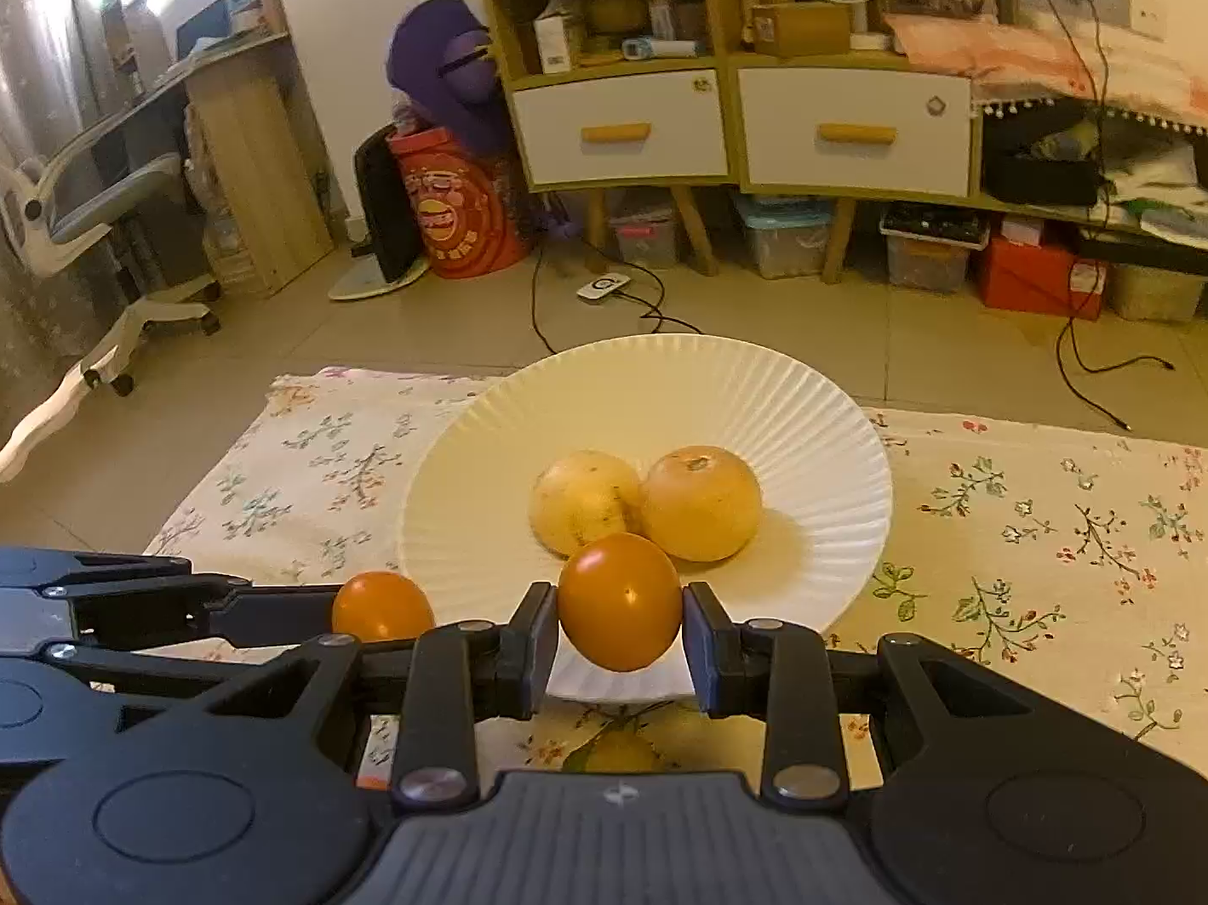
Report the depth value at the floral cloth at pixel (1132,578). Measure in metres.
0.213 metres
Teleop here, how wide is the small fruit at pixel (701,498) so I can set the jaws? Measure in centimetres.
4.9 centimetres
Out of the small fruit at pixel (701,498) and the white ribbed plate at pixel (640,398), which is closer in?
the small fruit
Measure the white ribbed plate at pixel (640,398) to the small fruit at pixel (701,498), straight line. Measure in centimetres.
9.7 centimetres
